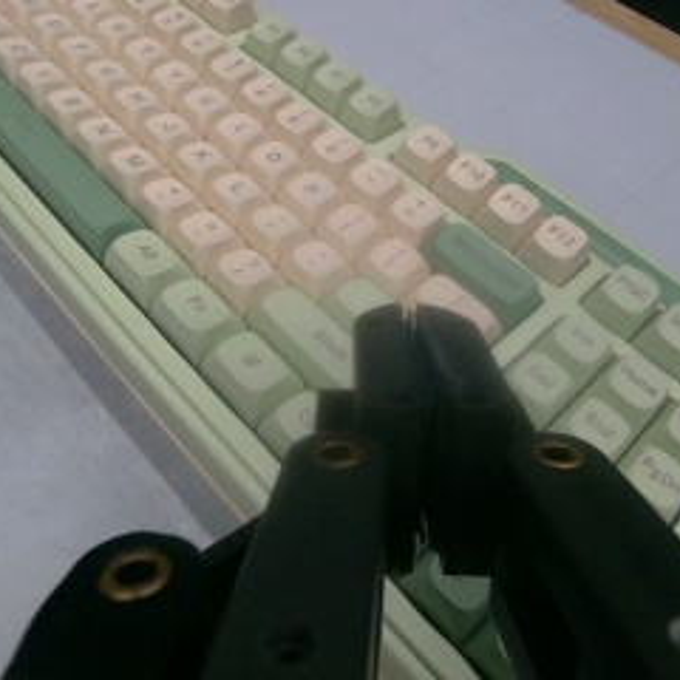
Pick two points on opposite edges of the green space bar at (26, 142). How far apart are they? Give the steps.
Real size ≈ 1.6 cm
Edge pixels: (8, 160), (46, 125)
Size in the image = √((46 - 8)² + (160 - 125)²) = 52 px
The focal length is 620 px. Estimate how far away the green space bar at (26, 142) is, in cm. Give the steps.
Depth = focal length · real size / size in the image = 620 · 1.6 / 52 = 19.1 cm
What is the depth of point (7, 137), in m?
0.20
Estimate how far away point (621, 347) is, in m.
0.18
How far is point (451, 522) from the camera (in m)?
0.08
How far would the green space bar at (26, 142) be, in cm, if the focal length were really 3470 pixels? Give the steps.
Depth = focal length · real size / size in the image = 3470 · 1.6 / 52 = 106.8 cm
